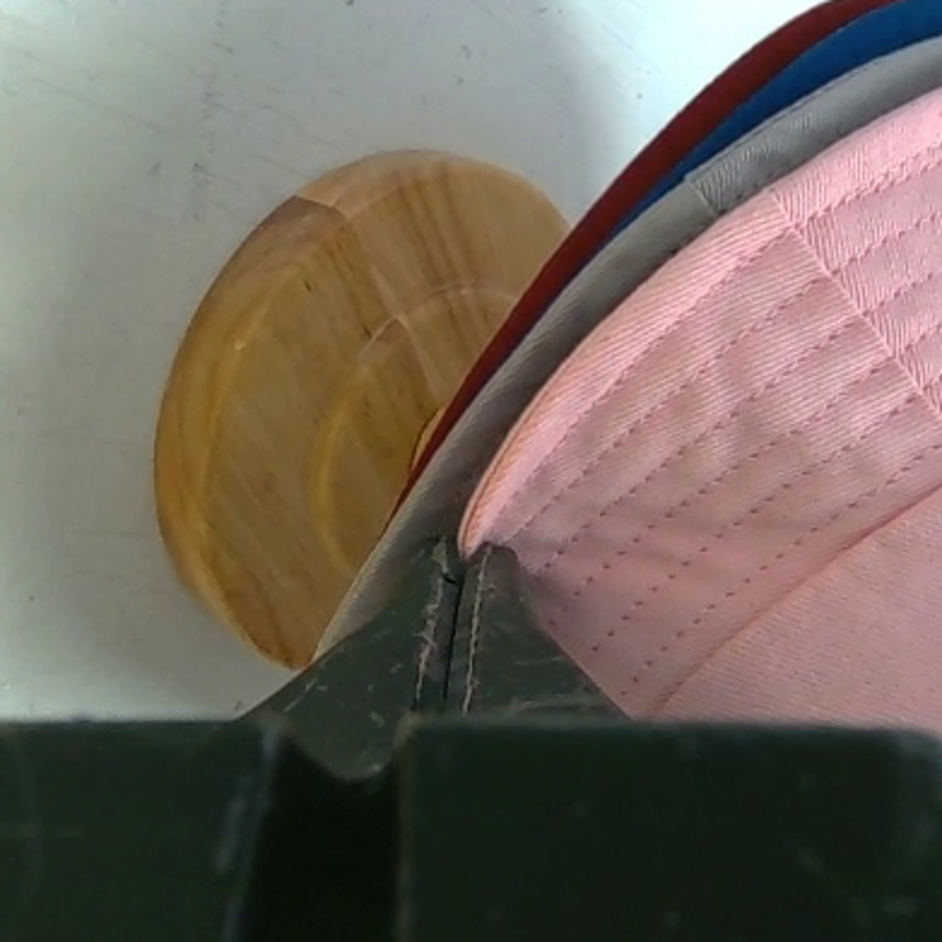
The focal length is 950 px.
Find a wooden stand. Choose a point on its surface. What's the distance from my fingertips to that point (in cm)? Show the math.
Where the fingertips would meet: at (470, 566), depth ≈ 14.9 cm
Wooden stand: at (338, 331), depth ≈ 23.3 cm
Forward = object depth - fingertip depth = 23.3 - 14.9 = 8.4 cm
Right of the fingertips ≈ -3.6 cm
Down from the fingertips ≈ -4.8 cm
Total distance = √(forward² + right² + down²) = √(8.4² + (-3.6)² + (-4.8)²) = 10.3 cm
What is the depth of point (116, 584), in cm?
23.2
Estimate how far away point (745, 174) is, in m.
0.140
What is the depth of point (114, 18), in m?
0.184
